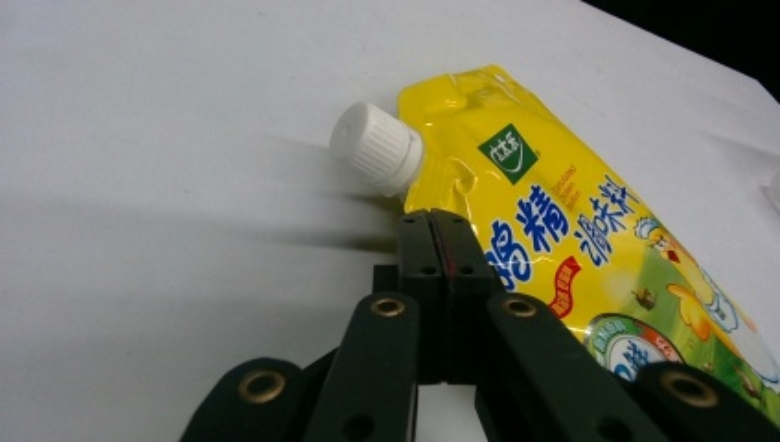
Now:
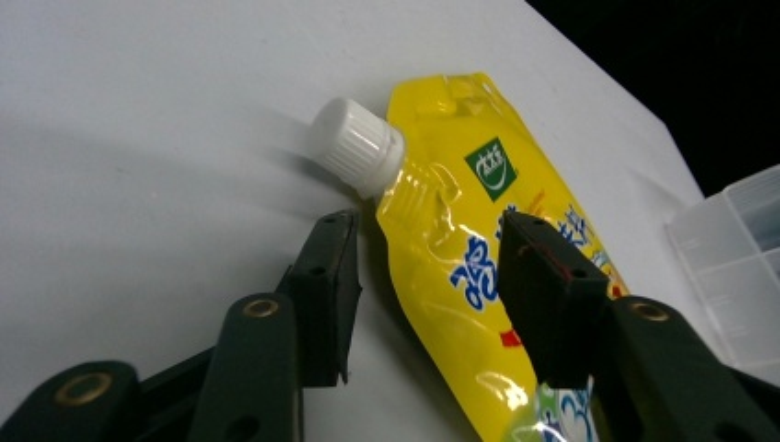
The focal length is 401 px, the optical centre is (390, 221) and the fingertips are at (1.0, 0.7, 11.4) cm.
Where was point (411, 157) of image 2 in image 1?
[428, 153]
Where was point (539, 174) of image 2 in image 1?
[566, 151]
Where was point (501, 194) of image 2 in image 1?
[521, 176]
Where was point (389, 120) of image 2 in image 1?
[403, 121]
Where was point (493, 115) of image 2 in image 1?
[508, 102]
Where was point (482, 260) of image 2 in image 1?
[509, 243]
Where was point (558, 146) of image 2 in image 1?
[607, 123]
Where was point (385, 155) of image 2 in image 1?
[407, 153]
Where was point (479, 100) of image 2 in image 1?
[490, 91]
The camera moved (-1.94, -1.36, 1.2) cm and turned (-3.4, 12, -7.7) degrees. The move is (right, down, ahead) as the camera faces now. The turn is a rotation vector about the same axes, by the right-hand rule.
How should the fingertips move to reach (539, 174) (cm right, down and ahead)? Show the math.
Match in image 1: (566, 151)
Lens distortion: small
Without the rotation = (566, 151) rotated by (3.4, -12, 7.7) degrees = (483, 149)
Disparity in x = 483 − 539 = -56 px
Pixels from centre = 483 − 390 = 93 px
Depth = (focal length × move right − pixels from centre × move ahead) / disparity = (401 × (-1.94) − 93 × 1.2) / (-56) = (-777.94 − 111.6) / (-56) = -889.54 / (-56) = 15.9 cm
Right of the camera = (x − centre x) × depth / focal length = (539 − 390) × 15.9 / 401 = 5.9 cm
Down from the camera = (y − centre y) × depth / focal length = (174 − 221) × 15.9 / 401 = -1.9 cm
From the fingertips = (right, down, depth) − fingertips = (5.9, -1.9, 15.9) − (1.0, 0.7, 11.4) = (4.9, -2.6, 4.5) cm
Between the fingers? no
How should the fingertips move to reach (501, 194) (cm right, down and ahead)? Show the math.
Match in image 1: (521, 176)
Lens distortion: small
Without the rotation = (521, 176) rotated by (3.4, -12, 7.7) degrees = (440, 166)
Disparity in x = 440 − 501 = -61 px
Pixels from centre = 440 − 390 = 50 px
Depth = (focal length × move right − pixels from centre × move ahead) / disparity = (401 × (-1.94) − 50 × 1.2) / (-61) = (-777.94 − 60) / (-61) = -837.94 / (-61) = 13.7 cm
Right of the camera = (x − centre x) × depth / focal length = (501 − 390) × 13.7 / 401 = 3.8 cm
Down from the camera = (y − centre y) × depth / focal length = (194 − 221) × 13.7 / 401 = -0.9 cm
From the fingertips = (right, down, depth) − fingertips = (3.8, -0.9, 13.7) − (1.0, 0.7, 11.4) = (2.8, -1.6, 2.3) cm
Between the fingers? no
